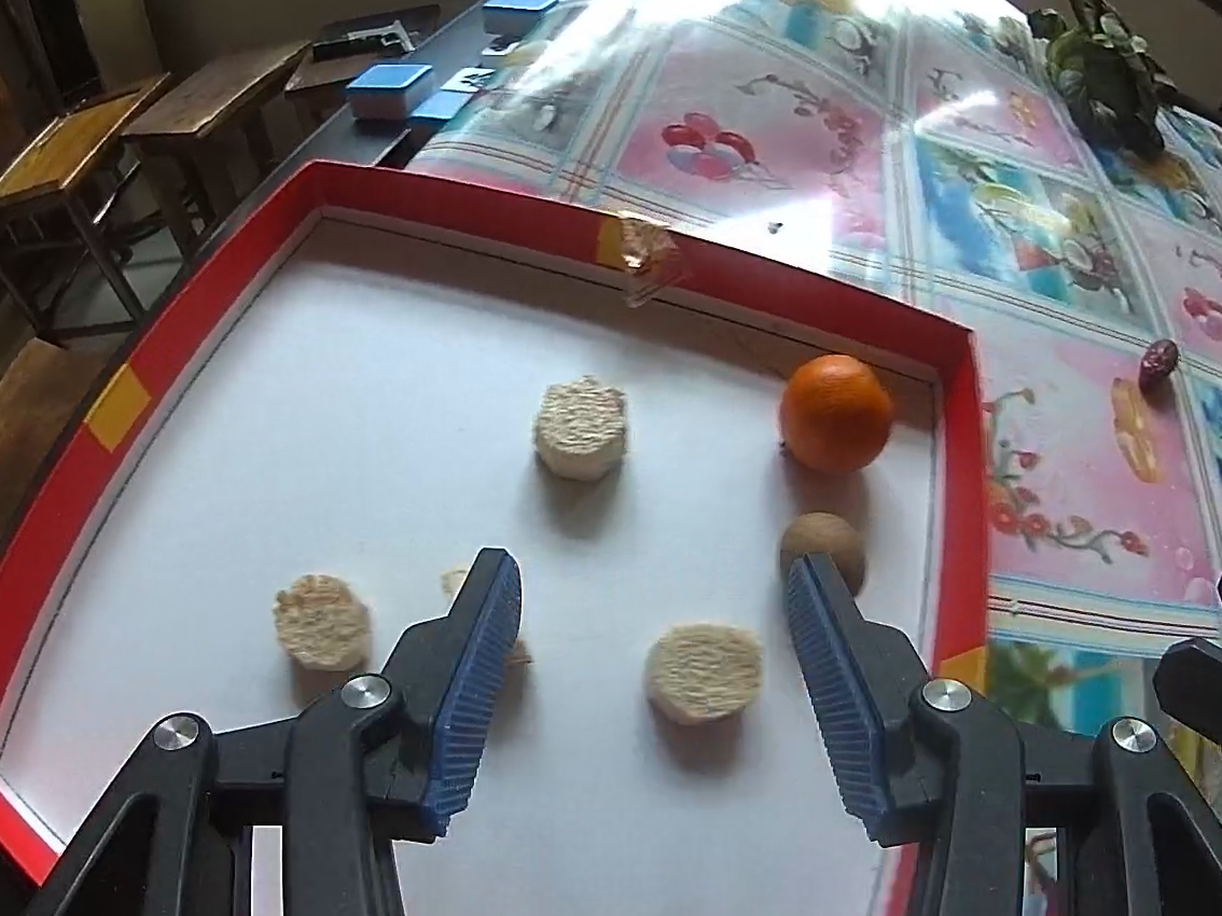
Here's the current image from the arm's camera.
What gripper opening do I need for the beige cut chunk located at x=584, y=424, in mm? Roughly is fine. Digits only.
25
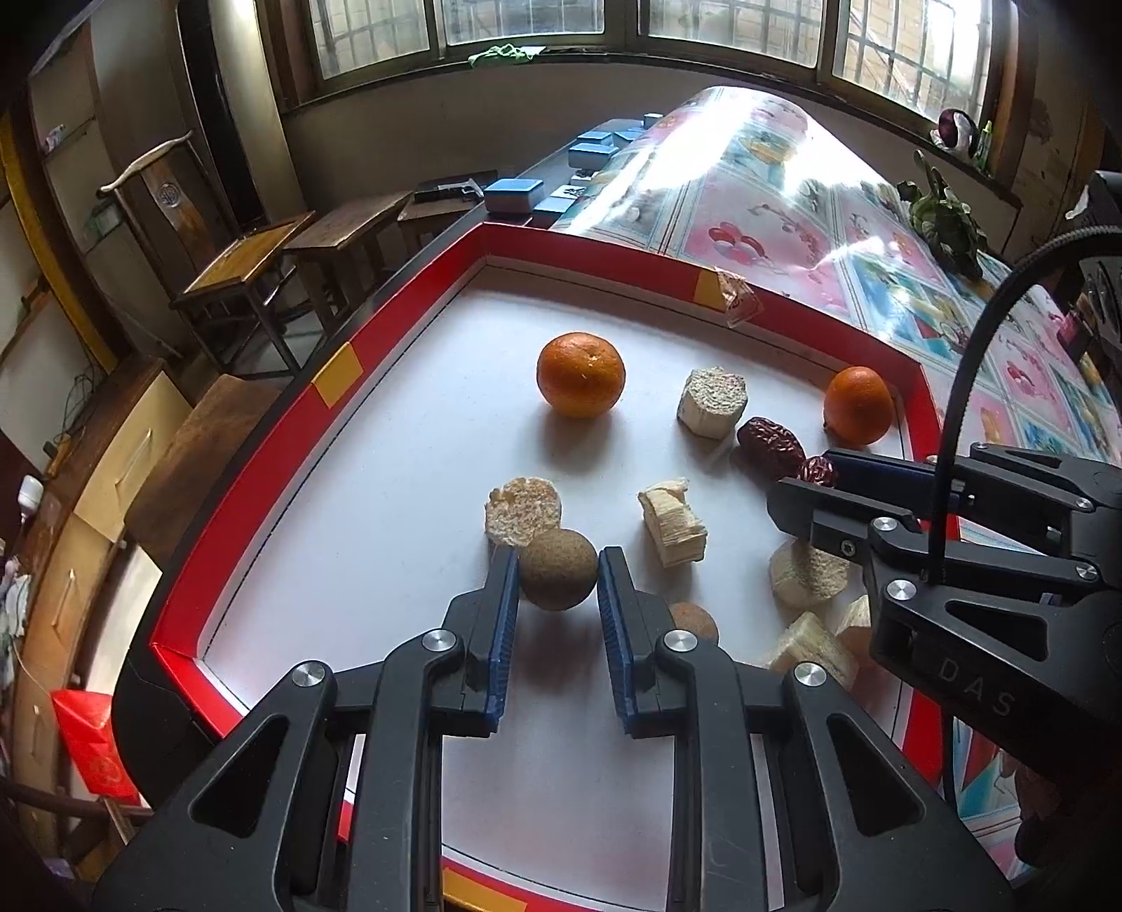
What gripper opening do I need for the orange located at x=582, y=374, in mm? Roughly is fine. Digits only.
32
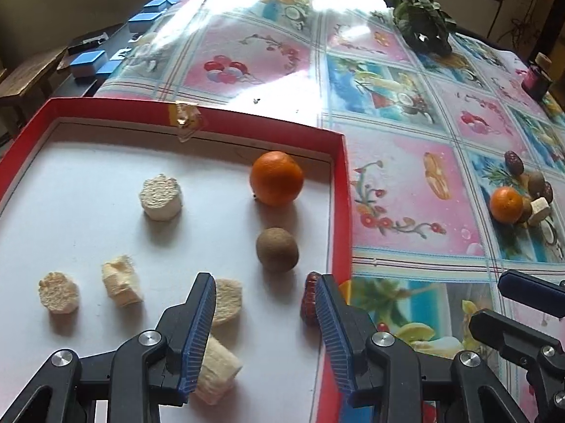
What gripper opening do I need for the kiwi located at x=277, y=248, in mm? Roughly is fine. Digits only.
24
